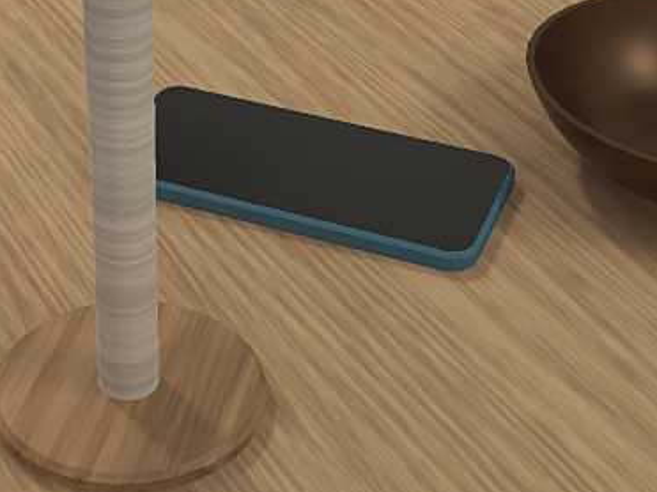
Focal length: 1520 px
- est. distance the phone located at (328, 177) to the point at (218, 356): 10.7 centimetres
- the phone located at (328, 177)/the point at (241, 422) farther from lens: the phone located at (328, 177)
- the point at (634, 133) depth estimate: 58.9 centimetres
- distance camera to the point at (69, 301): 49.3 centimetres
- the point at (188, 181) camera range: 53.9 centimetres
